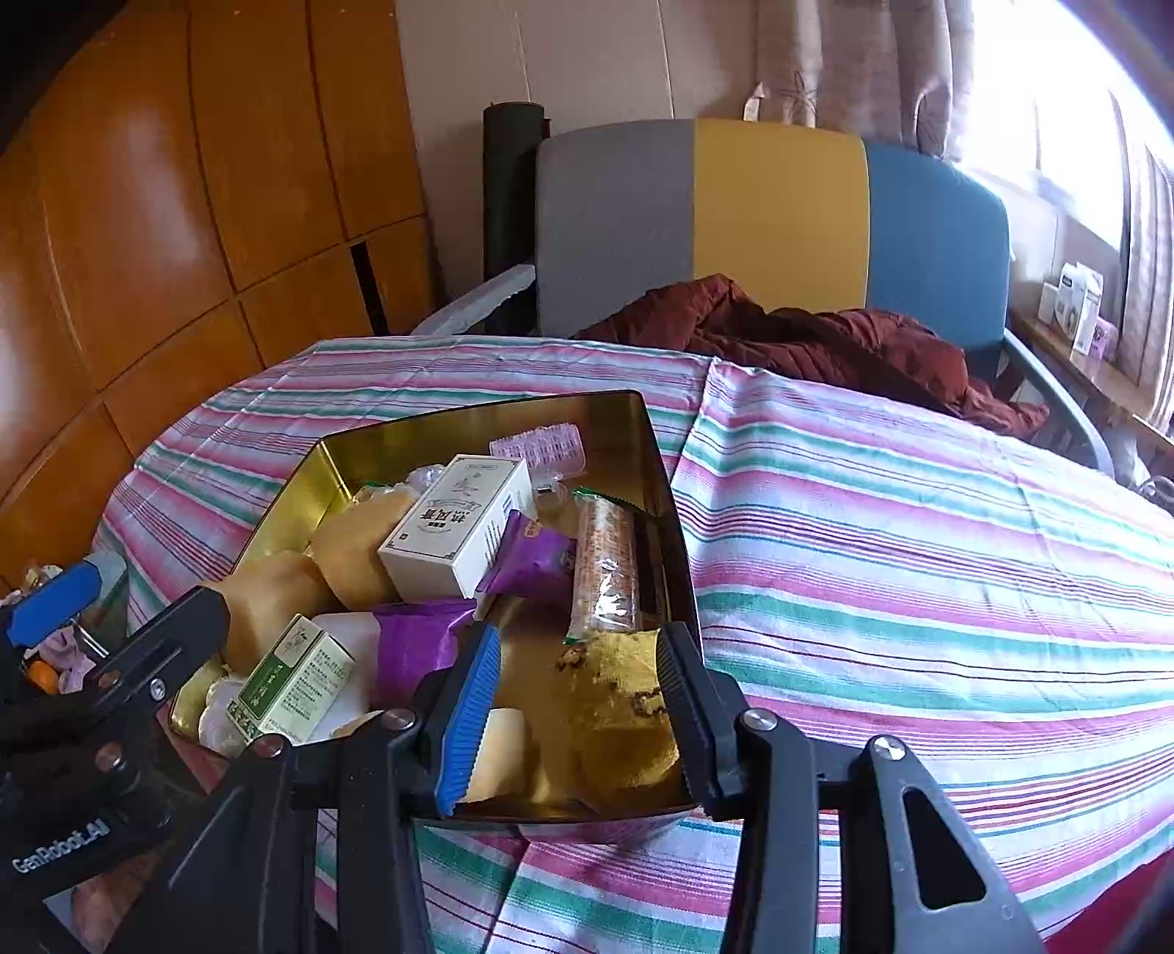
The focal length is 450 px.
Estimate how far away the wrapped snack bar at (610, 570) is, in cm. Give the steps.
Real size ~ 3.2 cm
Edge pixels: (574, 568), (637, 572)
Size in pixels = sqrt((637 - 574)**2 + (572 - 568)**2) = 63 px
Depth = focal length * real size / size in pixels = 450 * 3.2 / 63 = 22.9 cm
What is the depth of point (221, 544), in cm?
33.9
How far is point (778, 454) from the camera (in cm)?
33.5
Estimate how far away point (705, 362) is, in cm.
46.0
